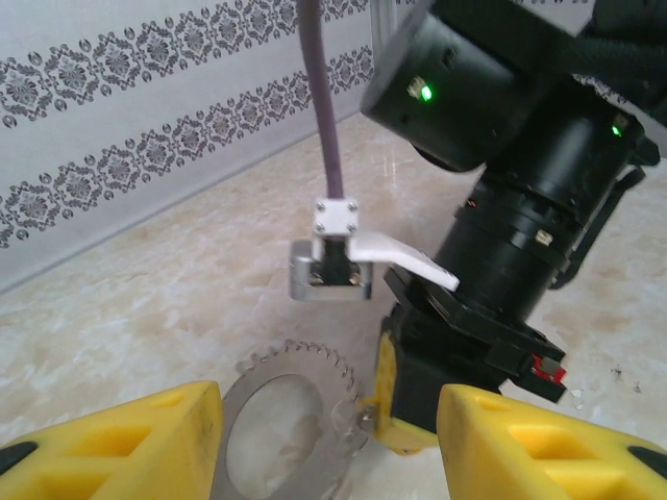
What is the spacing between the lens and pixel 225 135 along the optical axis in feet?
2.275

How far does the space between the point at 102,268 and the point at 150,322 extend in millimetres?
147

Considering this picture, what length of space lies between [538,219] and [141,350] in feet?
1.233

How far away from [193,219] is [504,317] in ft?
1.611

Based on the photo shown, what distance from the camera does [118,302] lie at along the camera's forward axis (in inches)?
18.48

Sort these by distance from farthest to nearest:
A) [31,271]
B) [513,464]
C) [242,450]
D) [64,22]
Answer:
[31,271]
[64,22]
[242,450]
[513,464]

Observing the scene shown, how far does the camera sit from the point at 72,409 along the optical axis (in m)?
0.363

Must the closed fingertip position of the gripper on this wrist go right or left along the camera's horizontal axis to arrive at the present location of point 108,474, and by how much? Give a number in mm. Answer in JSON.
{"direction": "left", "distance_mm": 32}

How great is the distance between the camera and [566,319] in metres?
0.364

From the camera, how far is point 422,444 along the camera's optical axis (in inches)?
8.50

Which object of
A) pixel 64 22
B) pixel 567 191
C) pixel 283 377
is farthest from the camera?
pixel 64 22

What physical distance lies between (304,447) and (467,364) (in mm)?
163

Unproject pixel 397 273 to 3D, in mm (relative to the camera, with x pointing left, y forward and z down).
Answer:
(-42, 245, 12)

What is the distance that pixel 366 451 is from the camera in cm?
29.9

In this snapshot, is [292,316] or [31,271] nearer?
[292,316]

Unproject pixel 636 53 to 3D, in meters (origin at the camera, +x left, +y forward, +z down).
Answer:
(-0.115, 0.150, -0.074)

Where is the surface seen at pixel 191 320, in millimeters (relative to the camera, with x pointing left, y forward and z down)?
(142, 431, 70)

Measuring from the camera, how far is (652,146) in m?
0.187

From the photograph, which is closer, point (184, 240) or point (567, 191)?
point (567, 191)

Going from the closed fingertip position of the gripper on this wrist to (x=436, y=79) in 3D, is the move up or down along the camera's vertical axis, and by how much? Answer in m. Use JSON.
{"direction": "up", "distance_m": 0.103}

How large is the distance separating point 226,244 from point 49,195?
252 millimetres

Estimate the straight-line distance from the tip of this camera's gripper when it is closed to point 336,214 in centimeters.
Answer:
10.1

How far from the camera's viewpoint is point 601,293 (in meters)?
0.382

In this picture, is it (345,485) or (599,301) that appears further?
(599,301)

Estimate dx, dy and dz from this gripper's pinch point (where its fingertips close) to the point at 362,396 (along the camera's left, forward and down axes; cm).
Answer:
(-2.8, 24.0, 8.2)

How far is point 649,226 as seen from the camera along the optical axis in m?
0.445

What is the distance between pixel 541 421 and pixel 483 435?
0.041 feet
